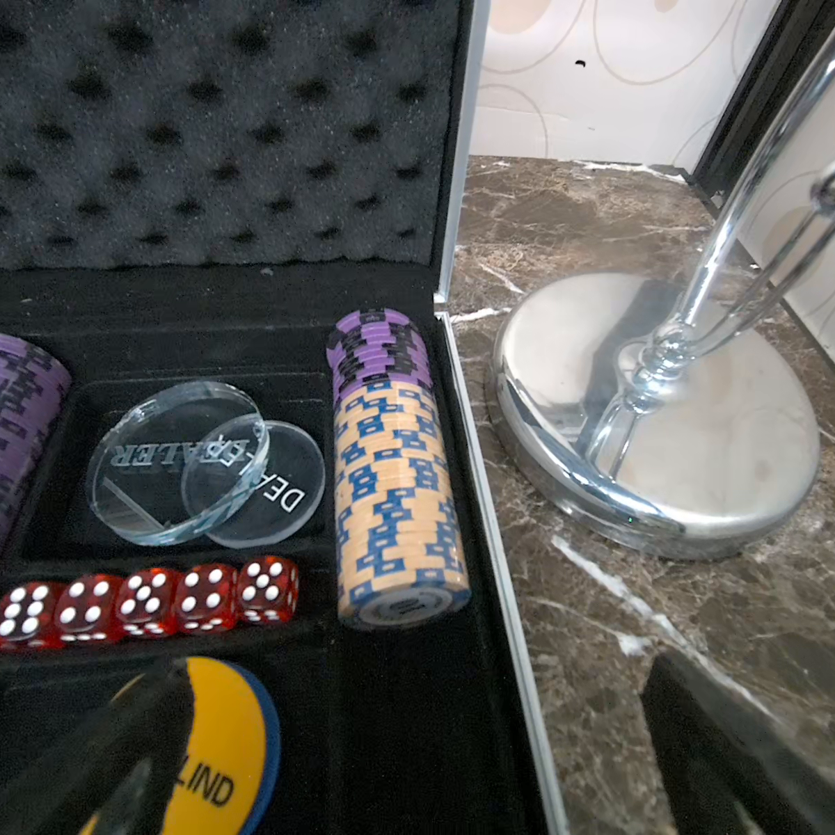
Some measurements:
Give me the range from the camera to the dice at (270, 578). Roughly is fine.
About 15cm
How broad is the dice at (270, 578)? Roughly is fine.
About 2cm
